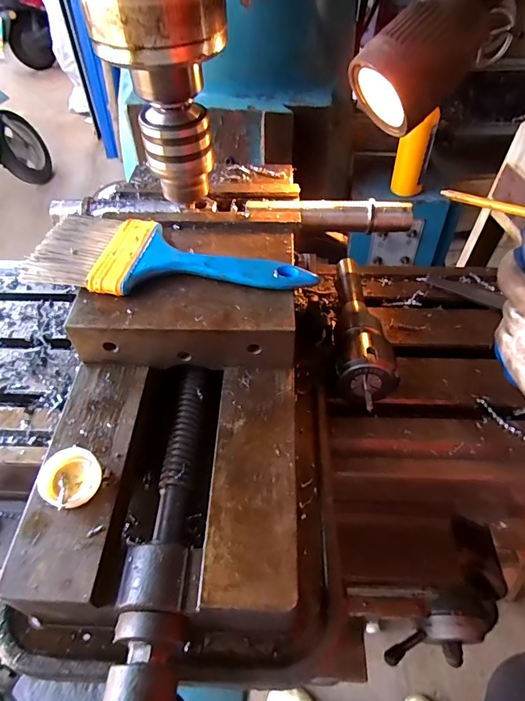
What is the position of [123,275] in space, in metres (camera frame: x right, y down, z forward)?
(-0.094, -0.051, 0.294)

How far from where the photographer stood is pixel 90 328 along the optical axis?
0.925 ft

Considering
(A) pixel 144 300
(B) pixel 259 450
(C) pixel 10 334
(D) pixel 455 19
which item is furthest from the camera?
(C) pixel 10 334

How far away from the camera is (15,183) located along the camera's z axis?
7.884 ft

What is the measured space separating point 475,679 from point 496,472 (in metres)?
1.069

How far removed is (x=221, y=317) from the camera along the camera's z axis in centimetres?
28.4

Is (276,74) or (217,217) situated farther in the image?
(276,74)

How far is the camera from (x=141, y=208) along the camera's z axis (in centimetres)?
36.4

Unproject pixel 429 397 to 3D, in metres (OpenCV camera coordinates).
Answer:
(0.144, 0.041, 0.372)

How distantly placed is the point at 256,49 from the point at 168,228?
407 mm

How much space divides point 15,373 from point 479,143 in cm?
236.0

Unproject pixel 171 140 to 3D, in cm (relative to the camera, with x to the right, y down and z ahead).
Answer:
(-6.3, -14.6, 30.0)

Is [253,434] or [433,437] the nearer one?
[253,434]

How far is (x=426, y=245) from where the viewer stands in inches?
31.29

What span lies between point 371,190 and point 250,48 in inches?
11.29

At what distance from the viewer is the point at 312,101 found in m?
0.642

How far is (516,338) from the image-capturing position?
305 mm

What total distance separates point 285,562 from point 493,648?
1232mm

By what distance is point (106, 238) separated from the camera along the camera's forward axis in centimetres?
31.9

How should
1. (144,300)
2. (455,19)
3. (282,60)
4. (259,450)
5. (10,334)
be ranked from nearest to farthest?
(259,450)
(144,300)
(455,19)
(10,334)
(282,60)

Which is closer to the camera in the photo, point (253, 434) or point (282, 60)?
point (253, 434)

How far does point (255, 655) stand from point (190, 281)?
235mm

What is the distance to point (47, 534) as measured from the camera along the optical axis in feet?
0.775
